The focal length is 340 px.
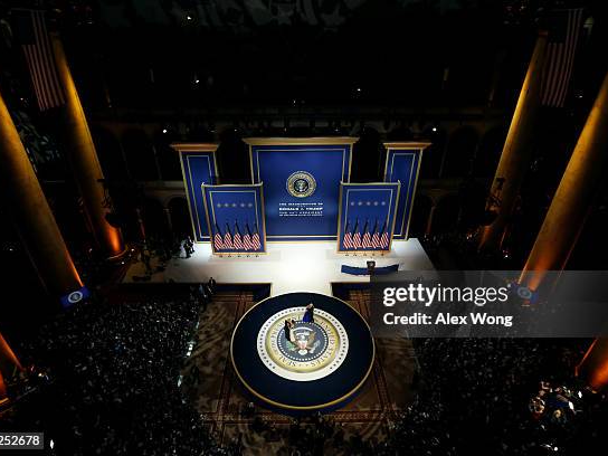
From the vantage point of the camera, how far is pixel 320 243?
16.4m

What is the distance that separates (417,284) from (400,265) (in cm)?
243

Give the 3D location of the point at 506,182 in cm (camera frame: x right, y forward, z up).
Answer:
(852, 1399, 190)

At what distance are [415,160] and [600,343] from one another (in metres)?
8.69

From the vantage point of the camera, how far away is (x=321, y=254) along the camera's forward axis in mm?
15748

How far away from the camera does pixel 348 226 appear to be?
15.4m

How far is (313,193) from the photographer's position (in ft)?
49.7

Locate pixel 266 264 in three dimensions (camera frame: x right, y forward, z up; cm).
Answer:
(-169, 1517, -164)

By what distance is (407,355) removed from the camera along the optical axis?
11.1m

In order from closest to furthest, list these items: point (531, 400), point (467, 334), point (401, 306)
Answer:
point (531, 400)
point (467, 334)
point (401, 306)

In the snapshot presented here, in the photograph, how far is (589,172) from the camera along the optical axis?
32.5 feet

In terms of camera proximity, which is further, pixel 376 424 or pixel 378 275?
pixel 378 275

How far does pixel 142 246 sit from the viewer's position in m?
15.9

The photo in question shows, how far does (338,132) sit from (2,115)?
35.3 ft

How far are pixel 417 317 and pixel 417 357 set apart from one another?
1.47 m

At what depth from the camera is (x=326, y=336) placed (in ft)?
35.8

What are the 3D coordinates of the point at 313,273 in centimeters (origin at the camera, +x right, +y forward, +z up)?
(42, 1460, -197)

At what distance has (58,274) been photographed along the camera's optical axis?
12.0 metres

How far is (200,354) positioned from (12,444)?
4750mm

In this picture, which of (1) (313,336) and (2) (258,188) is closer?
(1) (313,336)

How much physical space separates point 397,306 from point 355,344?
309cm

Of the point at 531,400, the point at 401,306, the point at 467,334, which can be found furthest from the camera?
the point at 401,306

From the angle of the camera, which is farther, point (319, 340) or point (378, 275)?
point (378, 275)
